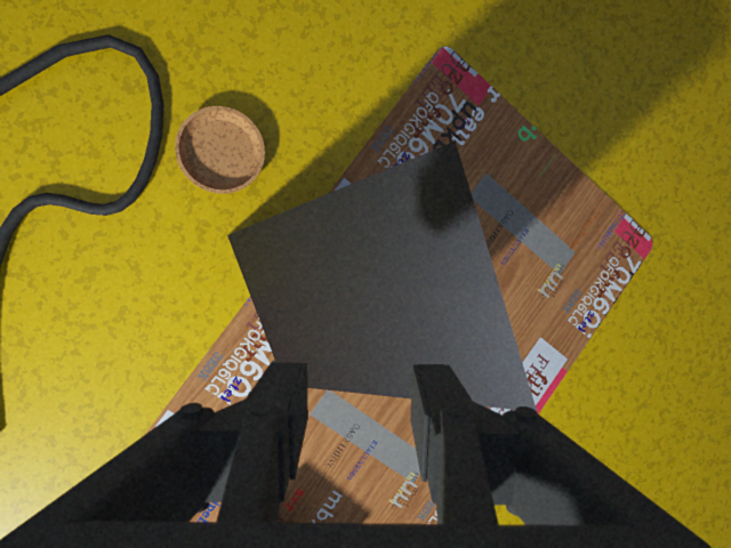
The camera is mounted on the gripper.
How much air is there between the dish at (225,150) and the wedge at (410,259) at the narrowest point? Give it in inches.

0.9 inches

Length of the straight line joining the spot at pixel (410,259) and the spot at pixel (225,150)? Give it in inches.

6.1 inches

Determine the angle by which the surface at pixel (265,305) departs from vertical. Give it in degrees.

32°

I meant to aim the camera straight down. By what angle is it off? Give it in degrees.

13°

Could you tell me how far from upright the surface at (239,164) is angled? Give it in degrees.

90°

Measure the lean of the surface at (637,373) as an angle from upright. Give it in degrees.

90°

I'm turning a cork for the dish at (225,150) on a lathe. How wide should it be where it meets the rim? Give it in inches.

1.8 inches

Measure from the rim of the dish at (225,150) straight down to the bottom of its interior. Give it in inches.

0.3 inches

